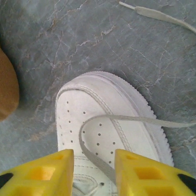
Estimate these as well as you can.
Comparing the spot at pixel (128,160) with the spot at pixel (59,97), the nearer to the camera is the spot at pixel (128,160).
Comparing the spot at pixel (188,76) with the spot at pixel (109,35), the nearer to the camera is the spot at pixel (188,76).
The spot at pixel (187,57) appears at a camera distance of 13.0cm.
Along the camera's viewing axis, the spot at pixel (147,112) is 14.2cm out.
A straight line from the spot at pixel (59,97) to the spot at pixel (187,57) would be 11.5cm long.
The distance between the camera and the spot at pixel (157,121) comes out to 14.1cm.
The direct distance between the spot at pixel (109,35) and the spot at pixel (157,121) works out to 9.5cm.
